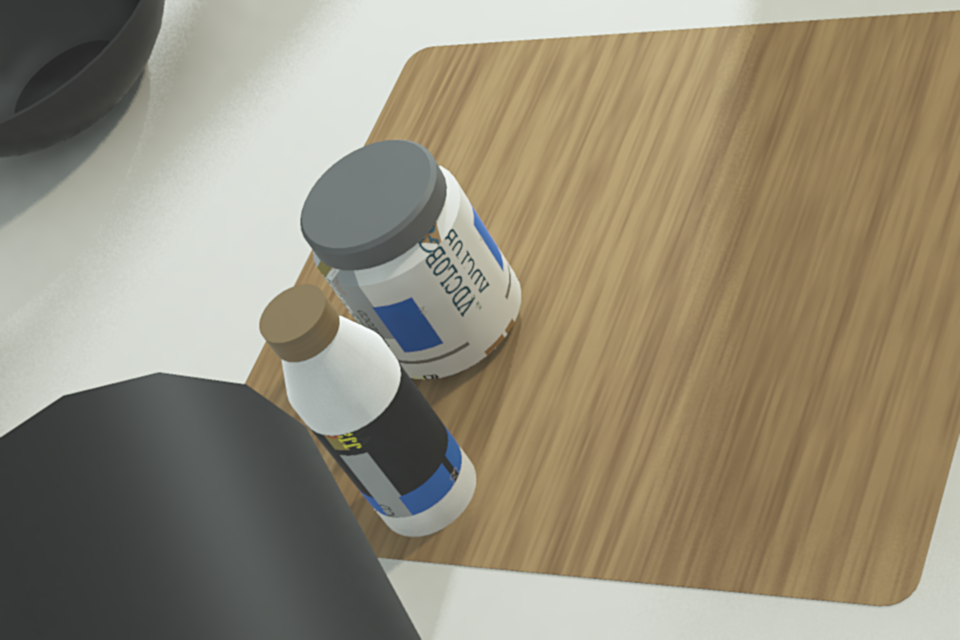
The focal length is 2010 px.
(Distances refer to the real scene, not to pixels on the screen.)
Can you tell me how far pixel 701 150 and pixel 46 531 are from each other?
1.862 ft

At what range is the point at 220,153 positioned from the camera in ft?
3.68

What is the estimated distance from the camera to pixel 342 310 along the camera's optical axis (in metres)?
0.99

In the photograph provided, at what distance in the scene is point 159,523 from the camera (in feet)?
1.42

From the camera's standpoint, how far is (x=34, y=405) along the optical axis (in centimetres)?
104.8

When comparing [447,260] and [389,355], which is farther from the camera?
[447,260]

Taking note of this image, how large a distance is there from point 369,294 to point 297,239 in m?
0.17

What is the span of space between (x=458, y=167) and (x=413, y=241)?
6.34 inches

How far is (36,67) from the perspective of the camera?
1.25 metres

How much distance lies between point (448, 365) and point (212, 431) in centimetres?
45.7

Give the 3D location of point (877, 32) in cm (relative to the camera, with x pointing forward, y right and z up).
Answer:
(95.6, 18.9, 13.7)

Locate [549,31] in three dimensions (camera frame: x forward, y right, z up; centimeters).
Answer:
(106.5, 3.7, 15.3)

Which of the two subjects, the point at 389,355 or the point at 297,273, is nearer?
the point at 389,355

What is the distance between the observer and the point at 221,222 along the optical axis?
3.544 ft

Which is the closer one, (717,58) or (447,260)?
(447,260)

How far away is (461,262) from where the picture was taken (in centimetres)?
88.9

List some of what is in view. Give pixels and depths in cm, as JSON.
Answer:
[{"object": "bottle", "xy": [368, 413], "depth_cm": 81.8}]

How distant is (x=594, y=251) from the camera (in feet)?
3.09
